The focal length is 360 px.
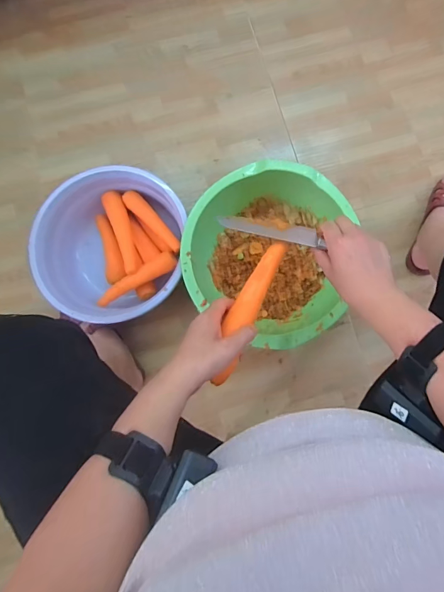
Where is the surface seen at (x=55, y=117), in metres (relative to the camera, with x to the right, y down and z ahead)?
(-0.390, -0.423, 0.847)

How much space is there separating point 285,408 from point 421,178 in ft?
1.939

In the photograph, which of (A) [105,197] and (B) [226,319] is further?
(A) [105,197]

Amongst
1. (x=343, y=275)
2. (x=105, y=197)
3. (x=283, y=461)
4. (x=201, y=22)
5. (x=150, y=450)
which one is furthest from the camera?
(x=201, y=22)

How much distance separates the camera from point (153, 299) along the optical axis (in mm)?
696

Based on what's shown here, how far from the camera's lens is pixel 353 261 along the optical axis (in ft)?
1.294

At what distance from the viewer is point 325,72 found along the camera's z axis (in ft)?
2.649

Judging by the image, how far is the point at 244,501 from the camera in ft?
0.830

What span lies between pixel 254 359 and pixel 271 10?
0.861 m

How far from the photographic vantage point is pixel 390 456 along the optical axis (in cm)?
26.8

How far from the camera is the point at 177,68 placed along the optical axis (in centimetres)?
83.8

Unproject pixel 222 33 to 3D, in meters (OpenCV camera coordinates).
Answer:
(0.002, -0.662, 0.838)

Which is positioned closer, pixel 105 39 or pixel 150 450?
pixel 150 450

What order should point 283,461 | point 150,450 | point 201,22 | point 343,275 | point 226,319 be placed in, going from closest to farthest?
point 283,461, point 150,450, point 343,275, point 226,319, point 201,22

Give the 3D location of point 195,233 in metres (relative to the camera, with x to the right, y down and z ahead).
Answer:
(-0.048, -0.121, 0.679)

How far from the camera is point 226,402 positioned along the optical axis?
0.758 meters

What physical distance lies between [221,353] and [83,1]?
99.5 cm

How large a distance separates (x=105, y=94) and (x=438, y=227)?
0.811m

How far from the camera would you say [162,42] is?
0.846m

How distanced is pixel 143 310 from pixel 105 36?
703mm

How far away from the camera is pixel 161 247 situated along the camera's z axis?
29.77 inches

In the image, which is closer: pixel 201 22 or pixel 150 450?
pixel 150 450

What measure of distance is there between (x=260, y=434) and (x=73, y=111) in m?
0.840
